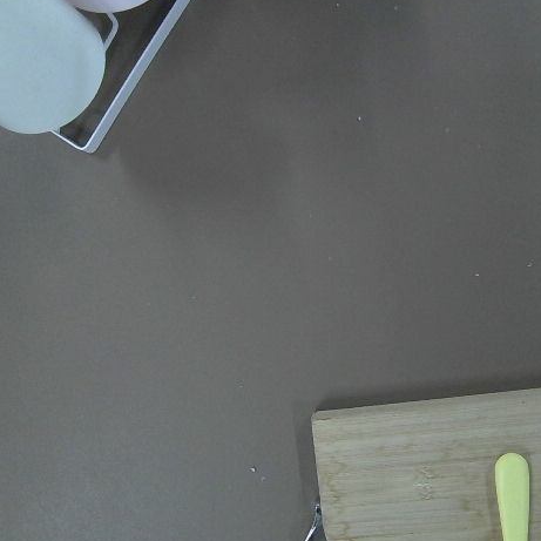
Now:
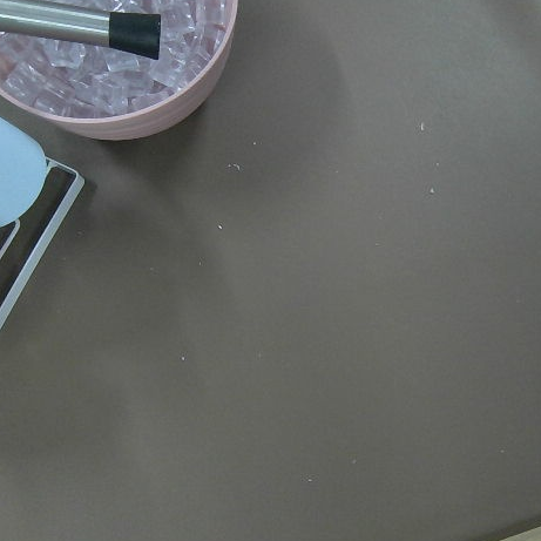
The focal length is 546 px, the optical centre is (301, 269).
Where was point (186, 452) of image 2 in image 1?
[348, 220]
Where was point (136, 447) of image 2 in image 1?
[296, 206]
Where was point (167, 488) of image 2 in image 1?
[323, 254]
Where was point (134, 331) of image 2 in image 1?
[308, 77]
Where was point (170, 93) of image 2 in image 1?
out of view
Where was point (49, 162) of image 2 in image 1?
out of view
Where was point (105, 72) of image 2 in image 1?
out of view
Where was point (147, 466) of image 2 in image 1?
[305, 227]
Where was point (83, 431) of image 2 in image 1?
[242, 178]
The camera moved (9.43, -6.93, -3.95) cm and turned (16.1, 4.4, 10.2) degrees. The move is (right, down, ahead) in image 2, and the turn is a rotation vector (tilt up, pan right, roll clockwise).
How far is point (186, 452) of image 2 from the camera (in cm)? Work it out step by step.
In image 1: (348, 220)
Lens distortion: small
Corrected for the turn = (348, 220) rotated by (-16.1, -4.4, -10.2) degrees = (311, 370)
Disparity in x = 311 - 186 = 125 px
Pixels from centre = 311 - 301 = 10 px
Depth = (focal length × move right - pixels from centre × move ahead) / disparity = (546 × 9.43 - 10 × (-3.95)) / 125 = (5148.78 - (-39.5)) / 125 = 5188.28 / 125 = 41.5 cm
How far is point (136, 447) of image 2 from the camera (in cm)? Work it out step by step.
In image 1: (296, 206)
Lens distortion: small
Corrected for the turn = (296, 206) rotated by (-16.1, -4.4, -10.2) degrees = (256, 366)
Disparity in x = 256 - 136 = 120 px
Pixels from centre = 256 - 301 = -45 px
Depth = (focal length × move right - pixels from centre × move ahead) / disparity = (546 × 9.43 - (-45) × (-3.95)) / 120 = (5148.78 - 177.75) / 120 = 4971.03 / 120 = 41.4 cm
